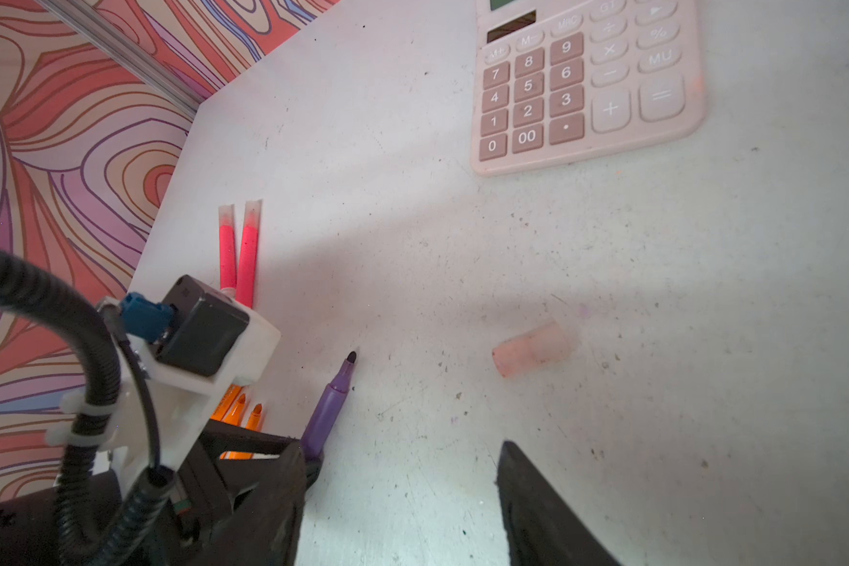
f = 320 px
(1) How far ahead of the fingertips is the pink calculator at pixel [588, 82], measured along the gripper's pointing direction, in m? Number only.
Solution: 0.151
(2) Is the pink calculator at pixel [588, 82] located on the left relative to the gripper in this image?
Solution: No.
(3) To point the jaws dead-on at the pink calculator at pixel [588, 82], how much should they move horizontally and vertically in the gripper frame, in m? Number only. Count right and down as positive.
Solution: [0.114, -0.097]
